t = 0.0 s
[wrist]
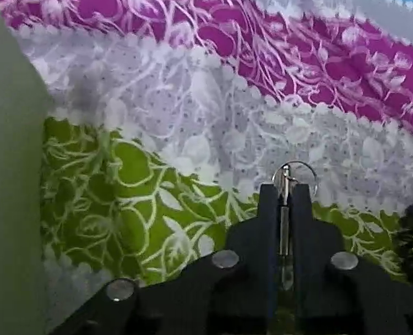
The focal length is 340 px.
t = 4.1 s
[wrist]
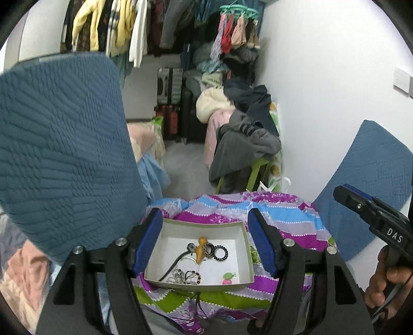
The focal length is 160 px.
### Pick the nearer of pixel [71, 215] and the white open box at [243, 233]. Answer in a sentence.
The nearer to the camera, of pixel [71, 215] and the white open box at [243, 233], is pixel [71, 215].

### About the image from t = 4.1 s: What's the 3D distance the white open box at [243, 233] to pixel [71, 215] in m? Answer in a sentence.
As the crow flies, the white open box at [243, 233] to pixel [71, 215] is 0.402 m.

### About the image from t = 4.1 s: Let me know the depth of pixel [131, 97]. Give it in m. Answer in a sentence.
The distance between the lens and pixel [131, 97] is 1.929 m.

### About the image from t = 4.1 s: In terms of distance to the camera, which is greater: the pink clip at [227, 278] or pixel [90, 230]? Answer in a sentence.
Comparing how far the pink clip at [227, 278] and pixel [90, 230] are from the camera, the farther is the pink clip at [227, 278].

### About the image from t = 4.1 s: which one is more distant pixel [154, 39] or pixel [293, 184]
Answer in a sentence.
Between pixel [293, 184] and pixel [154, 39], the one that lies farther from the camera is pixel [154, 39].

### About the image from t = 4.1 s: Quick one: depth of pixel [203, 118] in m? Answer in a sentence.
The picture puts pixel [203, 118] at a depth of 1.340 m.

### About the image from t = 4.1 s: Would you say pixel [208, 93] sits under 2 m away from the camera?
Yep.

